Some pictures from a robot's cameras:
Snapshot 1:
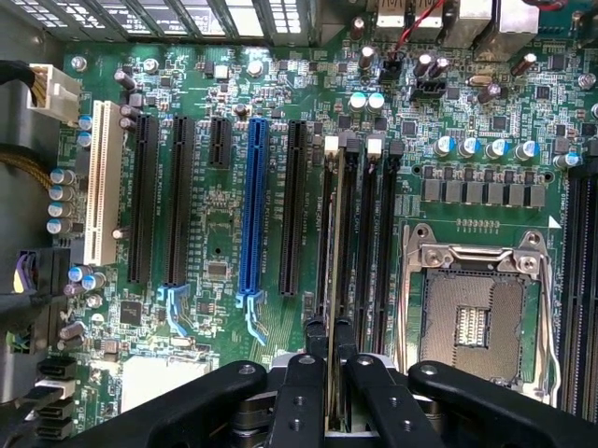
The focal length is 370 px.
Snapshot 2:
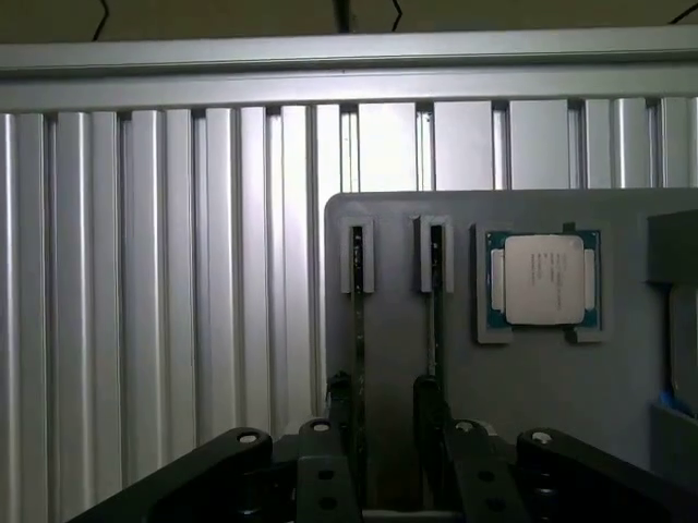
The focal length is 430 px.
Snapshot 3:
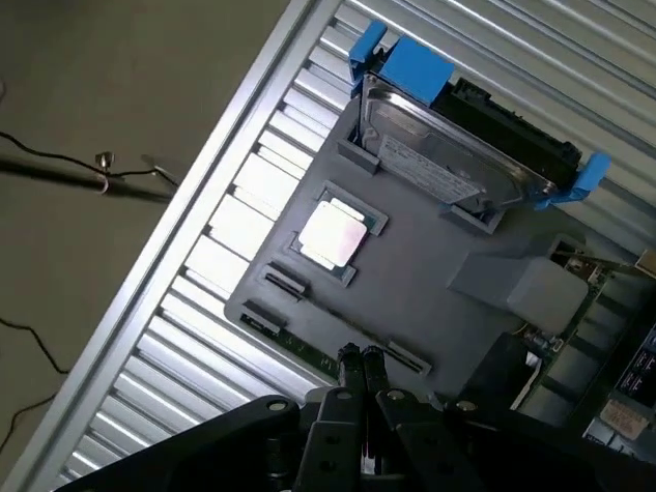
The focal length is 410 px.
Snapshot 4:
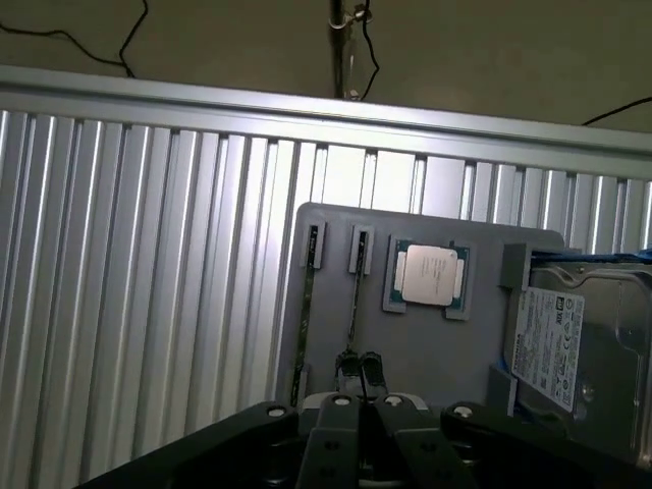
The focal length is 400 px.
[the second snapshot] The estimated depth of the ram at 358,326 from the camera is 0.199 m.
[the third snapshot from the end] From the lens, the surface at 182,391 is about 0.225 m away.
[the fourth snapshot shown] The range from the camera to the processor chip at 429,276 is 0.293 m.
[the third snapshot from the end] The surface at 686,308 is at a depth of 0.193 m.
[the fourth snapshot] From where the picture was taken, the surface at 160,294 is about 0.320 m away.
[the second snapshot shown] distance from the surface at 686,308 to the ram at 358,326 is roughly 0.150 m
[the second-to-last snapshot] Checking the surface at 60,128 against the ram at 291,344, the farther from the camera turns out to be the surface at 60,128.
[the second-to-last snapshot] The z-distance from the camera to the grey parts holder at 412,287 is 0.319 m.
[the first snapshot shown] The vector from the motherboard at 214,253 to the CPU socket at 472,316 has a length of 0.138 m.
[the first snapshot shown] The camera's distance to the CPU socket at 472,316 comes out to 0.187 m.
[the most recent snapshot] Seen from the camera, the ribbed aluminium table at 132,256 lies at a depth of 0.321 m.
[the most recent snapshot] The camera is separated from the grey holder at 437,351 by 0.305 m.
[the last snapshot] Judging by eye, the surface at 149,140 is 0.324 m from the camera.
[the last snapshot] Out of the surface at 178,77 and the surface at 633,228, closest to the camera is the surface at 633,228.
